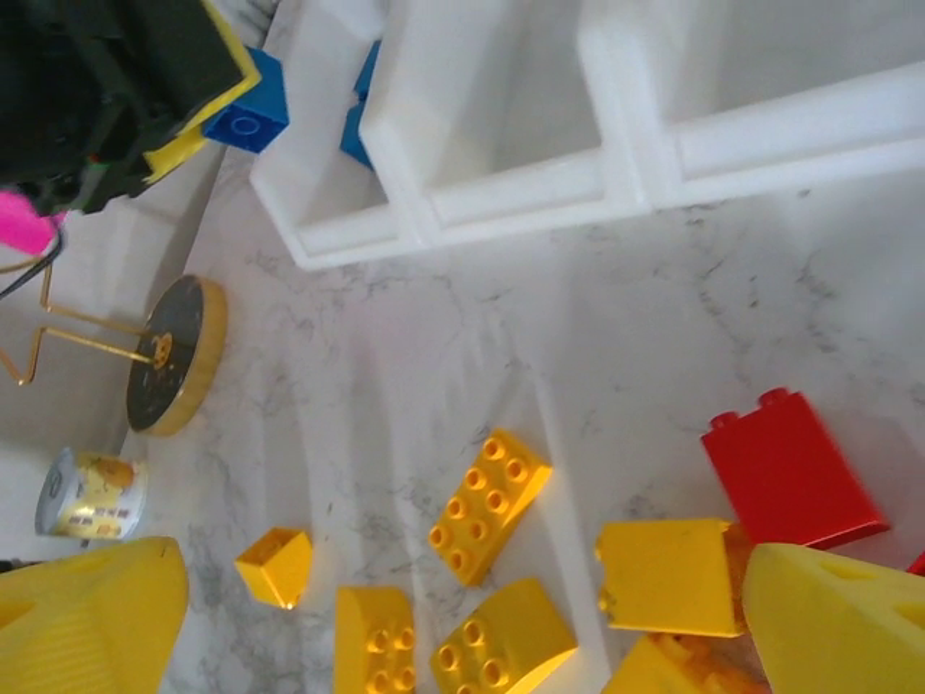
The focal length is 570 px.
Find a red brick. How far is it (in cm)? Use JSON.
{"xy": [791, 469], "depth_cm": 15.7}
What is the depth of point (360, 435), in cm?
33.3
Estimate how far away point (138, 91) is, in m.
0.202
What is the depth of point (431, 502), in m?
0.283
